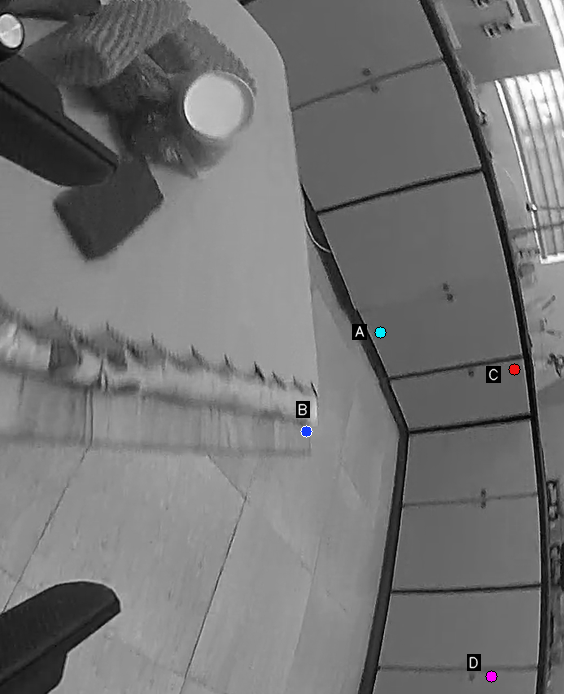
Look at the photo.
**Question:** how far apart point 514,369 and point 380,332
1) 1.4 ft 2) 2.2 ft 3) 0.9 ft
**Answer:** 2

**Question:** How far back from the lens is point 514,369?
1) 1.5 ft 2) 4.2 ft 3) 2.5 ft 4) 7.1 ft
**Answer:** 4

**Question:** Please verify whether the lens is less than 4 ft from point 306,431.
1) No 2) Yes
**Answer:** 2

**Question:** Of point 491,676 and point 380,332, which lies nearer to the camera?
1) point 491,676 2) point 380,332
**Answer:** 1

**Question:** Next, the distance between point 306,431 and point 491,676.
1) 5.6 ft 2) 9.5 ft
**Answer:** 1

